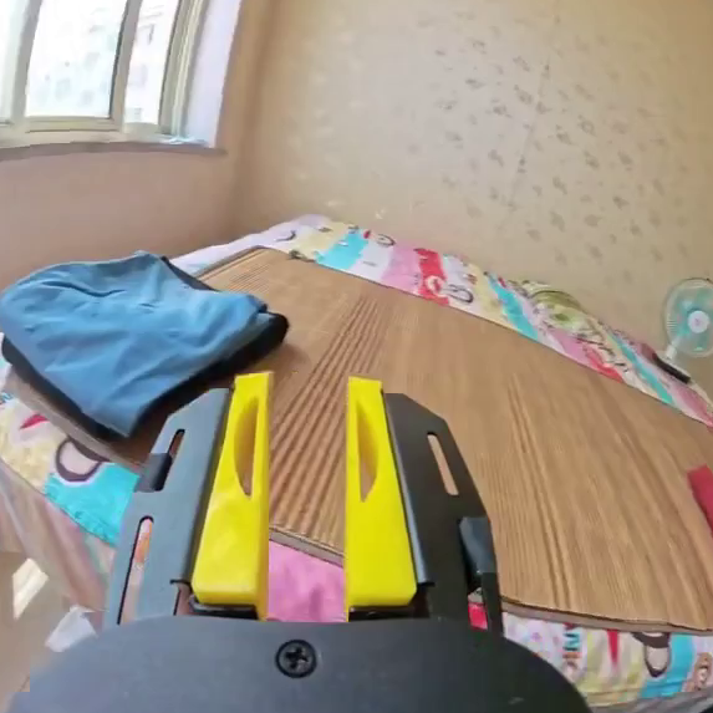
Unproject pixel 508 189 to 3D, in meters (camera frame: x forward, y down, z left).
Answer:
(1.612, -0.846, -0.779)

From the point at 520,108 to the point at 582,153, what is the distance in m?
0.382

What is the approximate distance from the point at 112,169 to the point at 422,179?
1.400 m

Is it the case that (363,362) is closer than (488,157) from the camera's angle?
Yes

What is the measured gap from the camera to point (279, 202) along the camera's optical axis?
6.021 ft

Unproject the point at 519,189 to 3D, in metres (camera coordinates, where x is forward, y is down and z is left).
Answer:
(1.599, -0.848, -0.836)

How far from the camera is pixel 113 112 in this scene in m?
0.828

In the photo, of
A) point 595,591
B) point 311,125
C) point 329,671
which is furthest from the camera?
point 311,125

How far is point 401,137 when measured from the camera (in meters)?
1.607

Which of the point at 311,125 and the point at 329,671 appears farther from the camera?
the point at 311,125

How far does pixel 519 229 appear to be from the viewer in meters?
1.673

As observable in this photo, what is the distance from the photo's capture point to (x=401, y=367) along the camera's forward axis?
68.1cm

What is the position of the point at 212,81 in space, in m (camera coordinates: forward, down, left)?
(1.168, -1.193, 0.570)

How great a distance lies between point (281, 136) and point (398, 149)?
2.045ft

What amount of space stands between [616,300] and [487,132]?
3.677 ft

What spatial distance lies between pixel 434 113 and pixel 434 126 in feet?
0.217

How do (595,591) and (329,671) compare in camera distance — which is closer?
(329,671)

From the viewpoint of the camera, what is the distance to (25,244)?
0.604 m

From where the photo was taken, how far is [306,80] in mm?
1528

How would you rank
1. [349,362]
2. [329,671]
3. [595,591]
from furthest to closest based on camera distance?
[349,362] > [595,591] > [329,671]

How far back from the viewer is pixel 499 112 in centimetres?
146.2

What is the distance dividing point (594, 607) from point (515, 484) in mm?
207

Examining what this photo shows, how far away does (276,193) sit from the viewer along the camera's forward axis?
1815mm
